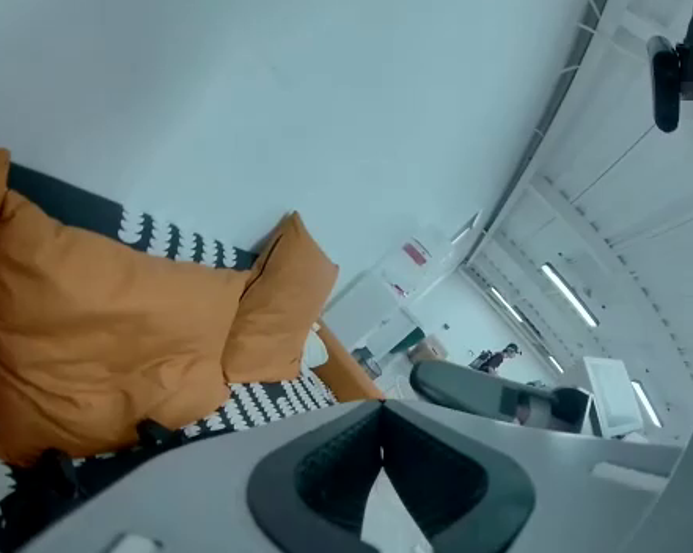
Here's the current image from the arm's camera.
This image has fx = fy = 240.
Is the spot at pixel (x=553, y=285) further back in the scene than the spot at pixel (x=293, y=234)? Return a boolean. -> true
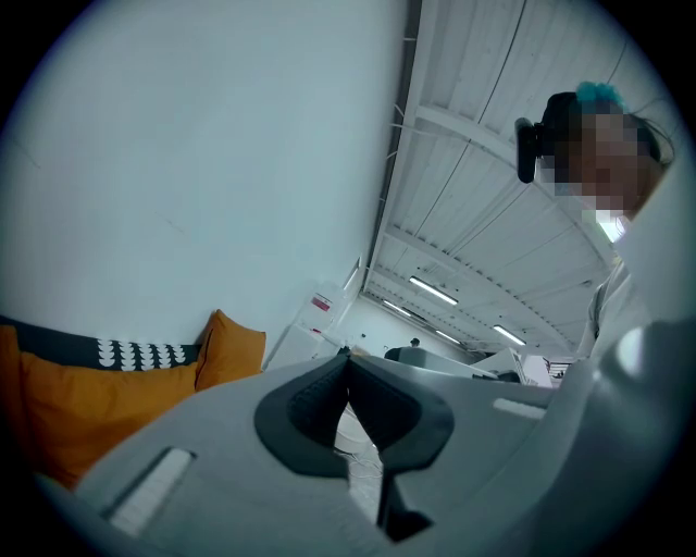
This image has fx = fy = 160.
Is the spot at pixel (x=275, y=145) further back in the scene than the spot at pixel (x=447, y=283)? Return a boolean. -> false
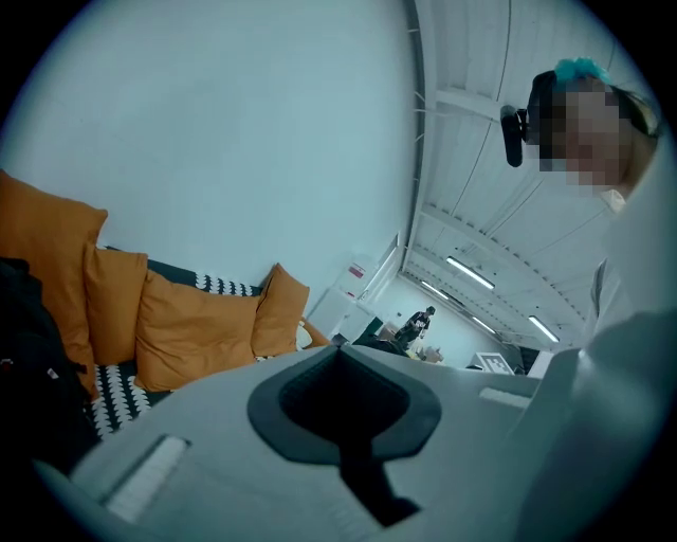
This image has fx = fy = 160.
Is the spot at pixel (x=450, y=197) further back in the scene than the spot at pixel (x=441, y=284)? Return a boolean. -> false
